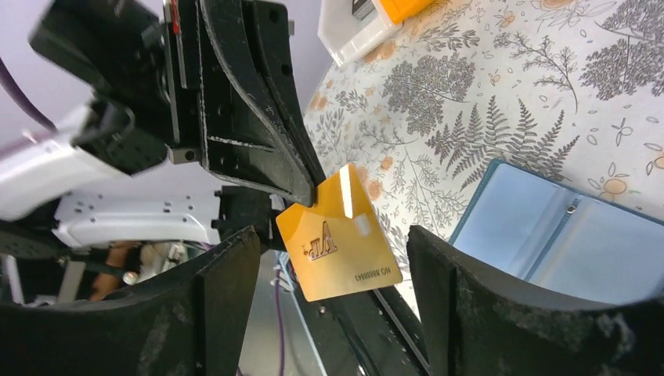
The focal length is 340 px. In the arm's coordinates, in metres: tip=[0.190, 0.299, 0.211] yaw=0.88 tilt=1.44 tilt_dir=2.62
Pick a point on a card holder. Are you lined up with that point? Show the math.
Card holder: pixel (560, 247)
Going straight down, the gripper lands at: (352, 238)
Error right in the picture: about 0.022 m
Error up in the picture: about 0.025 m (measured parallel to the ground, though from here the point appears below the landing spot)
Picture right, in the arm's axes = (cos(yaw), sin(yaw)) = (cos(0.88), sin(0.88)) = (0.637, 0.771)
Picture up, in the arm's axes = (-sin(yaw), cos(yaw)) = (-0.771, 0.637)
Move = error right * picture right + error up * picture up = 0.022 * (0.637, 0.771) + 0.025 * (-0.771, 0.637) = (-0.005, 0.033) m
New position = tip + move = (0.190, 0.299) + (-0.005, 0.033) = (0.185, 0.332) m
Distance to move = sqrt((-0.005)^2 + 0.033^2) = 0.033 m
Lined up (within 0.02 m)? 0.033 >= 0.02, so no
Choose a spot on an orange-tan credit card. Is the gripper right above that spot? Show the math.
Orange-tan credit card: pixel (342, 244)
Going straight down, the gripper lands at: (352, 238)
Error right in the picture: about -0.008 m
Error up in the picture: about -0.001 m
Picture right, in the arm's axes = (cos(yaw), sin(yaw)) = (cos(0.88), sin(0.88)) = (0.637, 0.771)
Picture up, in the arm's axes = (-sin(yaw), cos(yaw)) = (-0.771, 0.637)
Move = error right * picture right + error up * picture up = -0.008 * (0.637, 0.771) + (-0.001) * (-0.771, 0.637) = (-0.004, -0.007) m
New position = tip + move = (0.190, 0.299) + (-0.004, -0.007) = (0.186, 0.292) m
Distance to move = sqrt((-0.004)^2 + (-0.007)^2) = 0.008 m
Lined up (within 0.02 m)? 0.008 < 0.02, so yes
